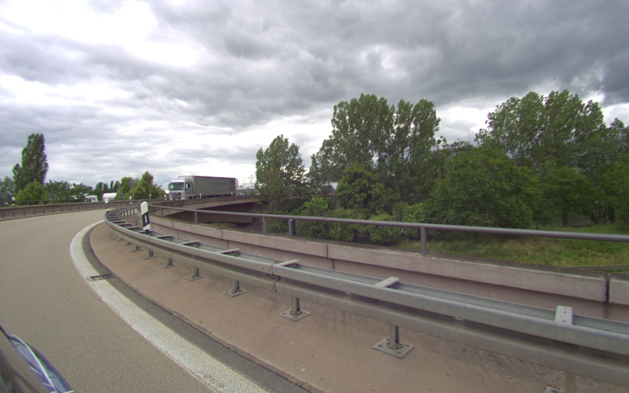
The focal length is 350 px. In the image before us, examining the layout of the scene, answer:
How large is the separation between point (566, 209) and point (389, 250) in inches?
1134

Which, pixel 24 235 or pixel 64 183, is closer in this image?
pixel 24 235

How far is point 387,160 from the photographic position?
2217 inches

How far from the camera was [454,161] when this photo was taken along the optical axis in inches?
1659

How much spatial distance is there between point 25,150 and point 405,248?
75.0 meters

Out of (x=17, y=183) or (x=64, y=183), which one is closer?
(x=17, y=183)

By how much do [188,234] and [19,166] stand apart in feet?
265

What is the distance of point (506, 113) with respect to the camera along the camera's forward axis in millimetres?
62013

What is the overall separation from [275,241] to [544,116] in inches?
1839

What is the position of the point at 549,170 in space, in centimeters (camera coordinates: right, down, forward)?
(3563, -385, 5243)

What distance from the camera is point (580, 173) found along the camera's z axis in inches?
2254

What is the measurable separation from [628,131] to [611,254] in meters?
28.2

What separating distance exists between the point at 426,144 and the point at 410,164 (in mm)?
4526

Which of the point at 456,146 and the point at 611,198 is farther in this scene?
the point at 456,146

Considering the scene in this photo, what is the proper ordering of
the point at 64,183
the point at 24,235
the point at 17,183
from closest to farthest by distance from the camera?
1. the point at 24,235
2. the point at 17,183
3. the point at 64,183

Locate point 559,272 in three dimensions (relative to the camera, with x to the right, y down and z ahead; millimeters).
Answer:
(24200, 7343, 34419)

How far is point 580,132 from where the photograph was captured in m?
53.0

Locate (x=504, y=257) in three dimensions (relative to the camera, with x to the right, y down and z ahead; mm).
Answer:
(22360, 6967, 40854)

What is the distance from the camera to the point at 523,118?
56.4m

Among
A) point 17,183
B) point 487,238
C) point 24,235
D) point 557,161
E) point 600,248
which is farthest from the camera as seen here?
point 17,183

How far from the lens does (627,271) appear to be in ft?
112

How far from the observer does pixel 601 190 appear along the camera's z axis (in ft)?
175

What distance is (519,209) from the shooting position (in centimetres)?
4331
